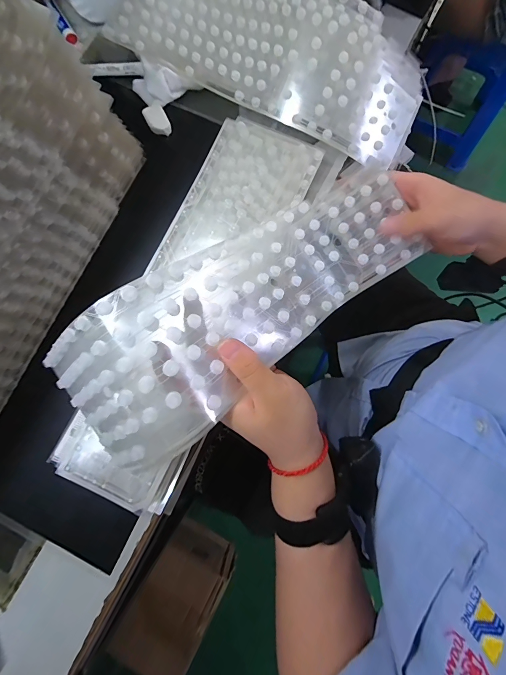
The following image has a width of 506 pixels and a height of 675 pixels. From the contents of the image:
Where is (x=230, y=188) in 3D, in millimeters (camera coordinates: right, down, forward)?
(-24, -171, 347)

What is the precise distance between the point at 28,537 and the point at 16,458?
0.10 m

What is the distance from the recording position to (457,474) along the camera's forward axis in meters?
0.23

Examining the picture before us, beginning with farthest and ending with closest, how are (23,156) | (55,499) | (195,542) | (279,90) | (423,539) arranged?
(195,542)
(55,499)
(279,90)
(23,156)
(423,539)

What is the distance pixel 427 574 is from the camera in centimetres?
21.1

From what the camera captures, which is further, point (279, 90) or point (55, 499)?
point (55, 499)

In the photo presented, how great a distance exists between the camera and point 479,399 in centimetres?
24.1

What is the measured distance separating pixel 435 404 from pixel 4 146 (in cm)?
39.0

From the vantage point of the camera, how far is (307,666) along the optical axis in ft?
1.03

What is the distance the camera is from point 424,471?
25.7 centimetres

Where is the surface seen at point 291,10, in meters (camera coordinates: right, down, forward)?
(0.043, -0.358, 0.302)

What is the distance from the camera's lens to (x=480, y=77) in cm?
119.7

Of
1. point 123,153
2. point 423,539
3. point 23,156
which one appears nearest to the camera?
point 423,539

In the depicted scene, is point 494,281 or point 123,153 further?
point 123,153

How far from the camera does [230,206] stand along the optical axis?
34.5 centimetres

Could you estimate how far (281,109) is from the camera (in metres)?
0.33

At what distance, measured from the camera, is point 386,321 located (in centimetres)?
59.1

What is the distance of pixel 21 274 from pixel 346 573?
1.343ft

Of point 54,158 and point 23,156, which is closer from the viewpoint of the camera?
point 23,156

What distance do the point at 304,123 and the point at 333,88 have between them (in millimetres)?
47

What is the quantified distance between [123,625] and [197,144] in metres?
1.15

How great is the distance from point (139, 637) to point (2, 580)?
795mm

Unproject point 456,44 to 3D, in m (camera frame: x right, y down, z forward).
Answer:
(0.624, -0.898, 0.818)
